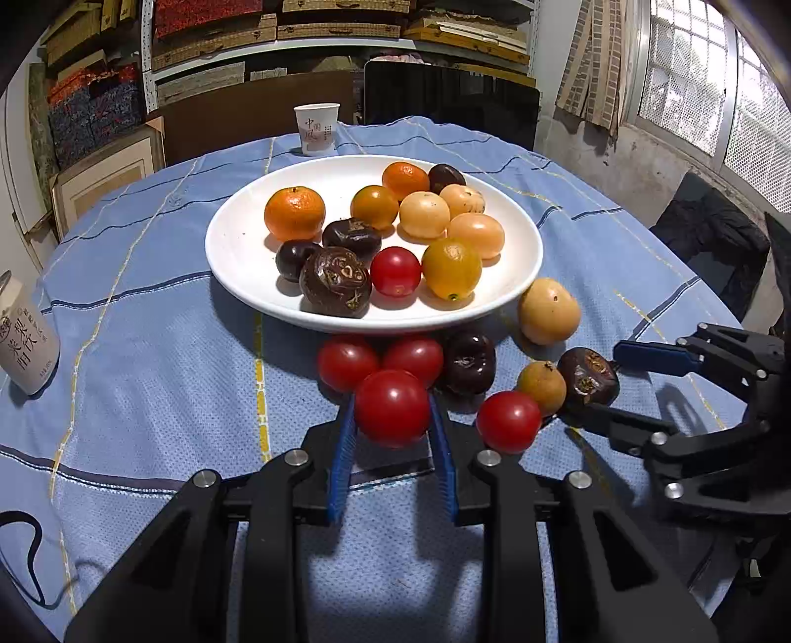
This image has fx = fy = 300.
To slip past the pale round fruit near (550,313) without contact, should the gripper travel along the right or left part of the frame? Left
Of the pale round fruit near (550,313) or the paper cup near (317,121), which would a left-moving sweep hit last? The paper cup
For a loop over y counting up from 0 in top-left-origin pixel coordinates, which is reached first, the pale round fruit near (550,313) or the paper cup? The paper cup
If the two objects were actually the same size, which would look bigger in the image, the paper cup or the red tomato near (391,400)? The red tomato
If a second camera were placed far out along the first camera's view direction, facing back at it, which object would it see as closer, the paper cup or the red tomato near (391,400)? The paper cup
